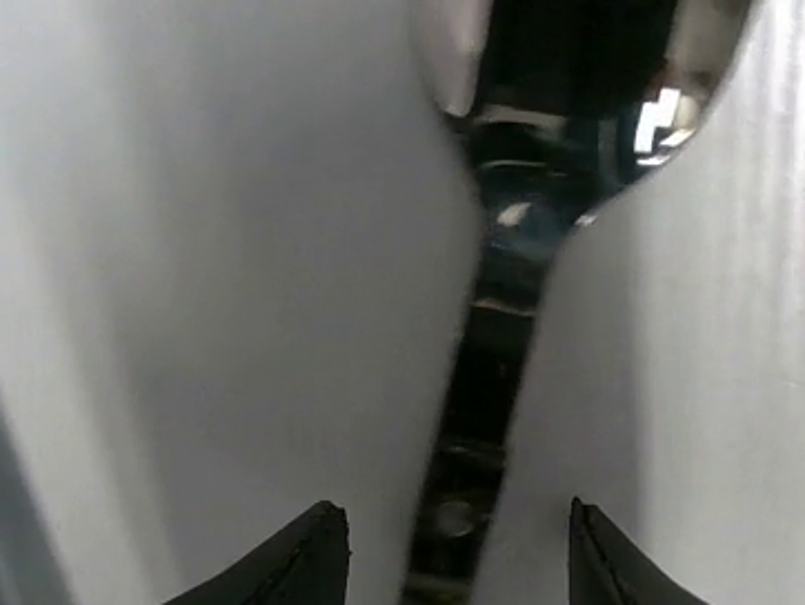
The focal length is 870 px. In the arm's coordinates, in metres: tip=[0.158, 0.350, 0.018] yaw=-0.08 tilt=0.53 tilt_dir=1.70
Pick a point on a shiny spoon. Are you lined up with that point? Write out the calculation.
Shiny spoon: at (583, 3)
Where the gripper would land: (455, 523)
Offset right in the picture ≈ 0.019 m
Offset up in the picture ≈ 0.080 m
Picture right, in the arm's axes = (cos(yaw), sin(yaw)) = (cos(-0.08), sin(-0.08)) = (0.997, -0.080)
Picture up, in the arm's axes = (-sin(yaw), cos(yaw)) = (0.080, 0.997)
Move = offset right × picture right + offset up × picture up = 0.019 × (0.997, -0.080) + 0.080 × (0.080, 0.997) = (0.025, 0.078) m
Target = tip + move = (0.158, 0.350) + (0.025, 0.078) = (0.183, 0.428) m
Length of the move = √(0.025² + 0.078²) = 0.082 m
Lined up (within 0.02 m)? 0.082 ≥ 0.02, so no
